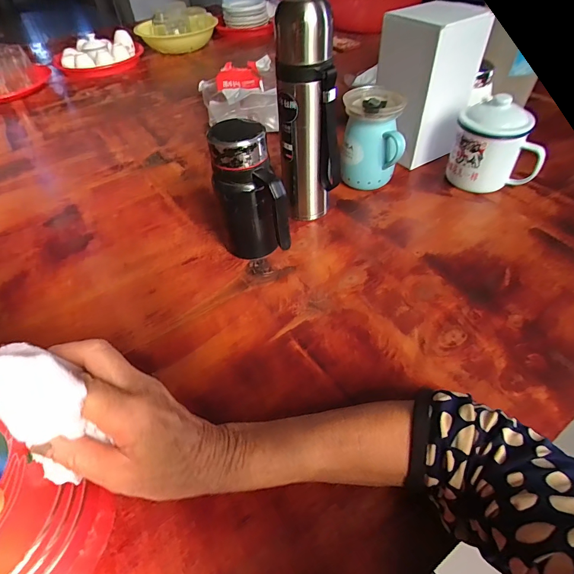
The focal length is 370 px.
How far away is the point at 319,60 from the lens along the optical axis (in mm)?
393

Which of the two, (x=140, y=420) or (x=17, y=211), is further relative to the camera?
(x=17, y=211)

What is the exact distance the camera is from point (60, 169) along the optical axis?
0.660 meters

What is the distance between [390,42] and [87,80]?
85.9 centimetres

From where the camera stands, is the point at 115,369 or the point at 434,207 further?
the point at 434,207

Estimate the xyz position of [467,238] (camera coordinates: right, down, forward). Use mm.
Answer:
(239, -64, 487)

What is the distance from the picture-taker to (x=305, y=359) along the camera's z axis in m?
0.377

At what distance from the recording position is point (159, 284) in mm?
461

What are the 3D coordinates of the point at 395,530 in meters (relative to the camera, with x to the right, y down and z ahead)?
(0.081, 0.181, 0.274)

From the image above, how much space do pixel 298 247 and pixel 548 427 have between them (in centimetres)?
32.5

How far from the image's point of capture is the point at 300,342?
393 mm

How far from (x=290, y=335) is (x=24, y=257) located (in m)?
0.393

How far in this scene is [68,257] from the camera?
0.504 meters

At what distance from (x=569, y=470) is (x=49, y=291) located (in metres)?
0.535

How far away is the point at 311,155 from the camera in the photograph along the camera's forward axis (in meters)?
0.470

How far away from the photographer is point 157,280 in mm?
467

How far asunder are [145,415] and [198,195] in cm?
43.7

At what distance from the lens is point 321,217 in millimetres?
537

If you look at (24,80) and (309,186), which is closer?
(309,186)

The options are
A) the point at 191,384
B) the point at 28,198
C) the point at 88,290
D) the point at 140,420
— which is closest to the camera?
the point at 140,420

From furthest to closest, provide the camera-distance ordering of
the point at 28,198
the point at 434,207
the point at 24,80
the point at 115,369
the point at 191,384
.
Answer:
the point at 24,80 > the point at 28,198 > the point at 434,207 > the point at 191,384 > the point at 115,369

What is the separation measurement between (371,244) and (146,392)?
351mm

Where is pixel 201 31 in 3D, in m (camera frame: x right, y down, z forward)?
(-0.262, -0.781, 1.123)
